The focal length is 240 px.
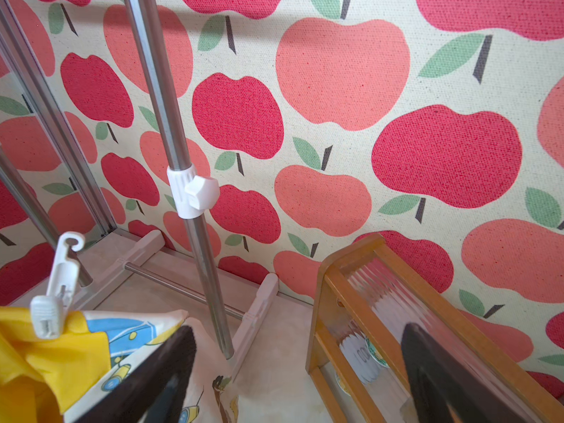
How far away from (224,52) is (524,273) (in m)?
0.59

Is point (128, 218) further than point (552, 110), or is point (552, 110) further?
point (128, 218)

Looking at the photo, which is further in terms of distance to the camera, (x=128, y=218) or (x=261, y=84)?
(x=128, y=218)

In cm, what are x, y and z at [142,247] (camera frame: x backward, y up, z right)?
(-66.5, -8.8, -37.4)

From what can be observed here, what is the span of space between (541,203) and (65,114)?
96.7cm

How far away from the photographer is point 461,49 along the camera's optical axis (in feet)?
0.89

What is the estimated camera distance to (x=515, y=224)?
1.107ft

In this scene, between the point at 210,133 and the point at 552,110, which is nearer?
the point at 552,110

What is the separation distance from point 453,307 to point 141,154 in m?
0.66

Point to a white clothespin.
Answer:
[53,293]

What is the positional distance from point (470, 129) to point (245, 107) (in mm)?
349

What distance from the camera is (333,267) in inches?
11.51

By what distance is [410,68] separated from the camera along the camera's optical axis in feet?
0.98

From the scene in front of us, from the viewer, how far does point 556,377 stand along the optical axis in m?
0.44

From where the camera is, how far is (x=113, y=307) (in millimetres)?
587

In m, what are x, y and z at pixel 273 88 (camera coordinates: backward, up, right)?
(-0.386, 0.189, -0.012)

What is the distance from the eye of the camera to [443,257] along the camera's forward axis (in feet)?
1.35

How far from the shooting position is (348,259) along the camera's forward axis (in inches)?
11.84
